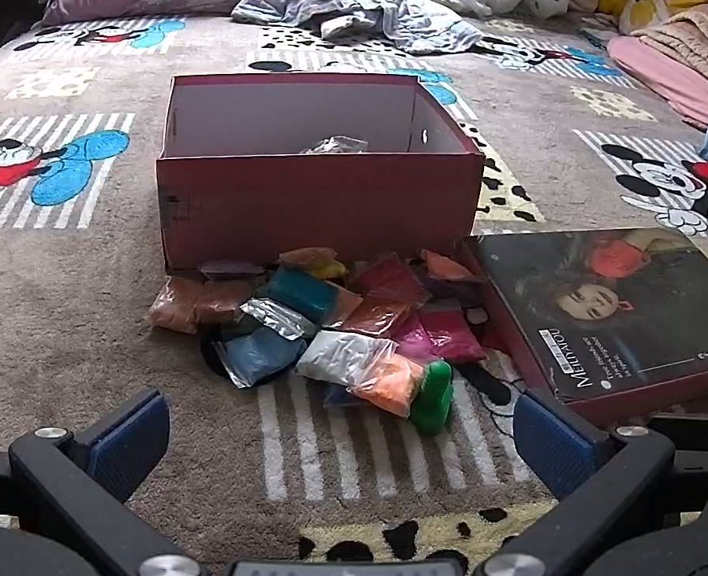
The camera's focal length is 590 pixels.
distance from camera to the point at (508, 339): 17.9 in
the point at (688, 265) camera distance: 20.9 in
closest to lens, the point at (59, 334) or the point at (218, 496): the point at (218, 496)
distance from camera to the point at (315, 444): 14.7 in
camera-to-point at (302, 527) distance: 12.8 in
